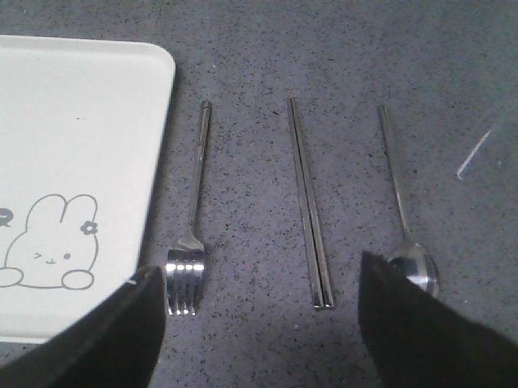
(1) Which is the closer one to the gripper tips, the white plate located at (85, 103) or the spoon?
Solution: the spoon
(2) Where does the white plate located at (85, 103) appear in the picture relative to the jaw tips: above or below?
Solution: above
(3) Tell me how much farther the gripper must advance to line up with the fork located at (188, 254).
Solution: 0.143 m
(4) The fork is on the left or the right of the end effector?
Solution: left
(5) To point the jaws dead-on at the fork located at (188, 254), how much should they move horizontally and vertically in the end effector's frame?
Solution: left 0.051 m, then down 0.071 m
